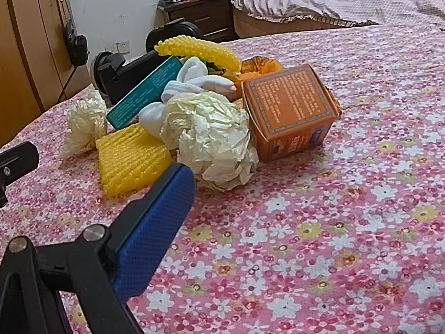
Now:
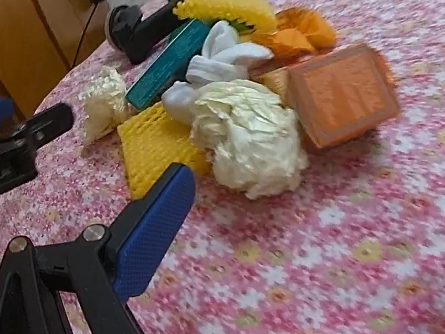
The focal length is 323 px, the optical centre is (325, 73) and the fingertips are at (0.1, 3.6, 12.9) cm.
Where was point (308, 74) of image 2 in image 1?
[260, 84]
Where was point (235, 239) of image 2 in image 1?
[191, 224]
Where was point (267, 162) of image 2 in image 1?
[221, 144]
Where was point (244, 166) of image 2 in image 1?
[202, 145]
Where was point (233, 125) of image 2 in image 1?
[196, 115]
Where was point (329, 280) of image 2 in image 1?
[271, 253]
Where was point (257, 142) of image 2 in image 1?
[214, 128]
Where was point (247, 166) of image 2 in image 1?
[205, 146]
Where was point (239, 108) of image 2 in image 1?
[202, 104]
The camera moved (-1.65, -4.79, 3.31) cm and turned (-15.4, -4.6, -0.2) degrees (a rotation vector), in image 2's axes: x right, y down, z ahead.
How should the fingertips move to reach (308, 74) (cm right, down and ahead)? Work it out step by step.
Same point in image 1: (260, 84)
Lens distortion: small
Corrected for the turn = (260, 84) rotated by (15.4, 4.6, 0.2) degrees = (285, -4)
Disparity in y = -4 - 74 = -78 px
Pixels from centre = -4 - 73 = -77 px
Depth = (focal length × move down - pixels from centre × move ahead) / disparity = (323 × (-4.79) - (-77) × 3.31) / (-78) = (-1547.17 - (-254.87)) / (-78) = -1292.3 / (-78) = 16.6 cm
Right of the camera = (x - centre x) × depth / focal length = (308 - 325) × 16.6 / 323 = -0.9 cm
Down from the camera = (y - centre y) × depth / focal length = (74 - 73) × 16.6 / 323 = 0.1 cm
Offset = (right, down, depth) - fingertips = (-0.9, 0.1, 16.6) - (0.1, 3.6, 12.9) = (-1.0, -3.5, 3.7) cm
Would closing now pinch that exact spot? no
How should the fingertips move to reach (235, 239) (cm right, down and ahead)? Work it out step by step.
Same point in image 1: (191, 224)
Lens distortion: significant, but it mostly cancels in the depth
Corrected for the turn = (191, 224) rotated by (15.4, 4.6, 0.2) degrees = (230, 125)
Disparity in y = 125 - 239 = -114 px
Pixels from centre = 125 - 73 = 52 px
Depth = (focal length × move down - pixels from centre × move ahead) / disparity = (323 × (-4.79) - 52 × 3.31) / (-114) = (-1547.17 - 172.12) / (-114) = -1719.29 / (-114) = 15.1 cm
Right of the camera ≈ -4.8 cm
Down from the camera ≈ 8.8 cm
Offset = (right, down, depth) - fingertips = (-4.8, 8.8, 15.1) - (0.1, 3.6, 12.9) = (-4.9, 5.2, 2.2) cm
Would closing now pinch that exact spot? no
